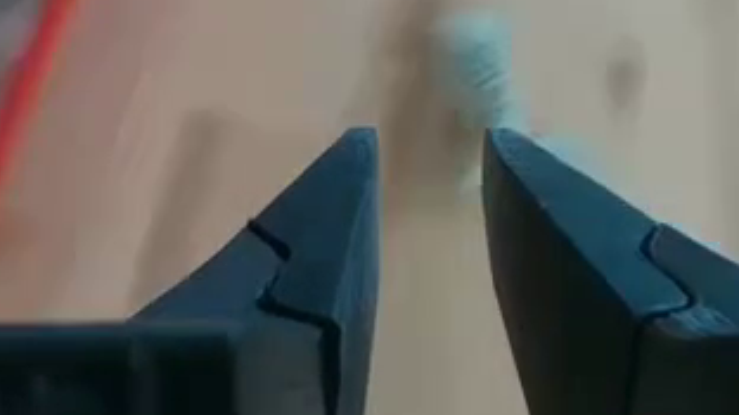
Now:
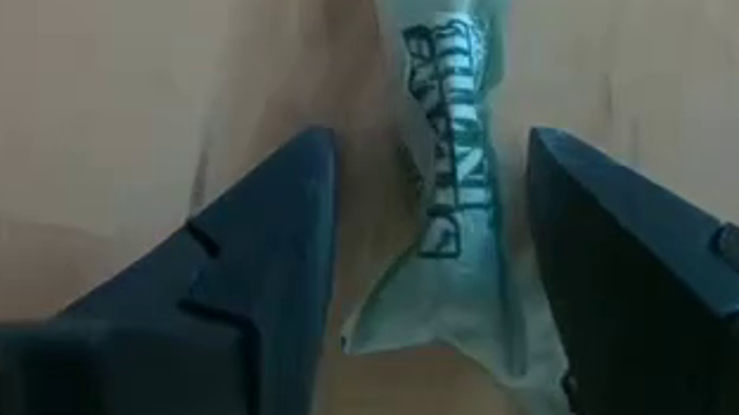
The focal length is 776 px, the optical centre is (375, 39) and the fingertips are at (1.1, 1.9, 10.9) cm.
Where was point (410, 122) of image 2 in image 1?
[466, 91]
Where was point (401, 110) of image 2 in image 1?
[460, 86]
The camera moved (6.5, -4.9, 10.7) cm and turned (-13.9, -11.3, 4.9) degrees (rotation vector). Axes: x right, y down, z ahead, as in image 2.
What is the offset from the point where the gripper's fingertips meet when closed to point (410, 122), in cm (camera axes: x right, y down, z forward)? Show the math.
In image 1: (466, 91)
Lens distortion: small
With the camera's turn undone = (466, 91) rotated by (13.9, 11.3, -4.9) degrees = (626, -117)
Parallax in y = -117 - 122 = -239 px
Pixels from centre = -117 - 39 = -156 px
Depth = (focal length * move down - pixels from centre * move ahead) / parallax = (776 * (-4.9) - (-156) * 10.7) / (-239) = (-3802.4 - (-1669.2)) / (-239) = -2133.2 / (-239) = 8.9 cm
Right of the camera = (x - centre x) * depth / focal length = (410 - 375) * 8.9 / 776 = 0.4 cm
Down from the camera = (y - centre y) * depth / focal length = (122 - 39) * 8.9 / 776 = 1.0 cm
Offset = (right, down, depth) - fingertips = (0.4, 1.0, 8.9) - (1.1, 1.9, 10.9) = (-0.7, -0.9, -2.0) cm
Between the fingers? maybe
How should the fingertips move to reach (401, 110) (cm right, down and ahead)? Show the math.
In image 1: (460, 86)
Lens distortion: small
With the camera's turn undone = (460, 86) rotated by (13.9, 11.3, -4.9) degrees = (619, -121)
Parallax in y = -121 - 110 = -231 px
Pixels from centre = -121 - 39 = -160 px
Depth = (focal length * move down - pixels from centre * move ahead) / parallax = (776 * (-4.9) - (-160) * 10.7) / (-231) = (-3802.4 - (-1712)) / (-231) = -2090.4 / (-231) = 9.0 cm
Right of the camera = (x - centre x) * depth / focal length = (401 - 375) * 9.0 / 776 = 0.3 cm
Down from the camera = (y - centre y) * depth / focal length = (110 - 39) * 9.0 / 776 = 0.8 cm
Offset = (right, down, depth) - fingertips = (0.3, 0.8, 9.0) - (1.1, 1.9, 10.9) = (-0.8, -1.1, -1.9) cm
Between the fingers? maybe
